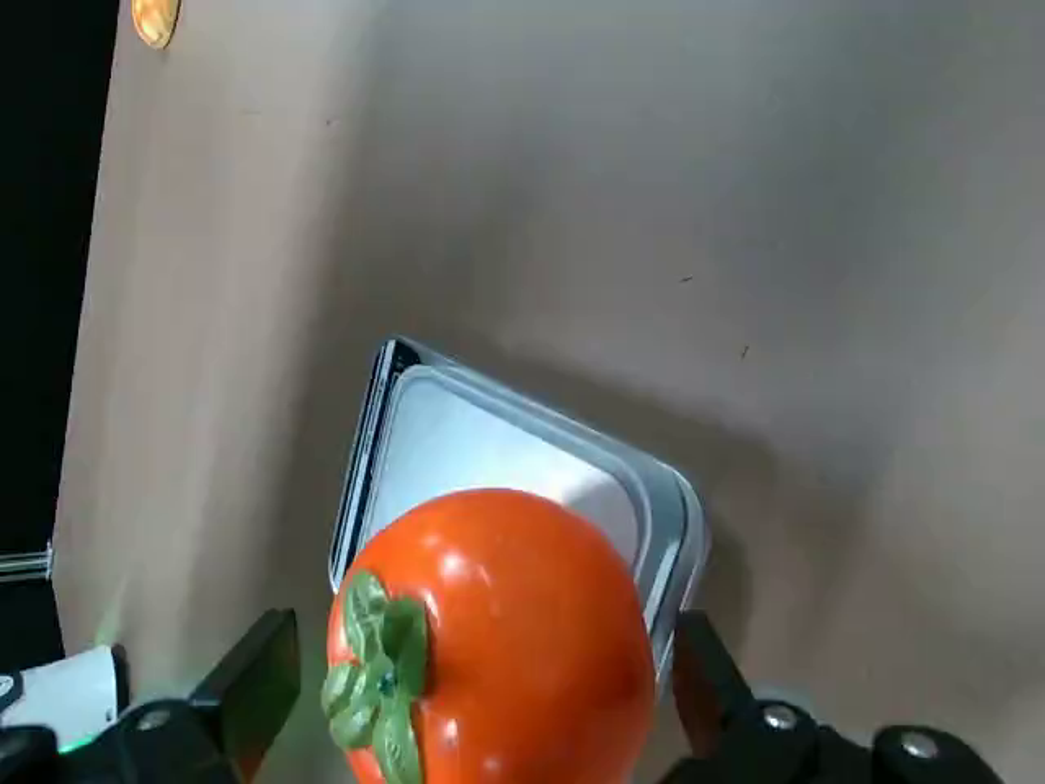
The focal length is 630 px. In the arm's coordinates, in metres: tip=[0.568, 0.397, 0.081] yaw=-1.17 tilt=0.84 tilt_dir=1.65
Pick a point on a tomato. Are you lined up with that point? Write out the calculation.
Tomato: pixel (539, 677)
Going straight down, the gripper lands at: (489, 616)
Offset right in the picture ≈ 0.021 m
Offset up in the picture ≈ -0.009 m
Picture right, in the arm's axes = (cos(yaw), sin(yaw)) = (cos(-1.17), sin(-1.17)) = (0.390, -0.921)
Picture up, in the arm's axes = (-sin(yaw), cos(yaw)) = (0.921, 0.390)
Move = offset right * picture right + offset up * picture up = 0.021 * (0.390, -0.921) + (-0.009) * (0.921, 0.390) = (0.000, -0.023) m
New position = tip + move = (0.568, 0.397) + (0.000, -0.023) = (0.568, 0.374) m
Distance to move = sqrt(0.000^2 + (-0.023)^2) = 0.023 m
Lined up (within 0.02 m)? 0.023 >= 0.02, so no
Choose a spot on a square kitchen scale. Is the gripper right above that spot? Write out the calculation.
Square kitchen scale: pixel (441, 432)
Going straight down, the gripper lands at: (489, 616)
Offset right in the picture ≈ -0.080 m
Offset up in the picture ≈ 0.051 m
Picture right, in the arm's axes = (cos(yaw), sin(yaw)) = (cos(-1.17), sin(-1.17)) = (0.390, -0.921)
Picture up, in the arm's axes = (-sin(yaw), cos(yaw)) = (0.921, 0.390)
Move = offset right * picture right + offset up * picture up = -0.080 * (0.390, -0.921) + 0.051 * (0.921, 0.390) = (0.016, 0.094) m
New position = tip + move = (0.568, 0.397) + (0.016, 0.094) = (0.584, 0.491) m
Distance to move = sqrt(0.016^2 + 0.094^2) = 0.095 m
Lined up (within 0.02 m)? 0.095 >= 0.02, so no
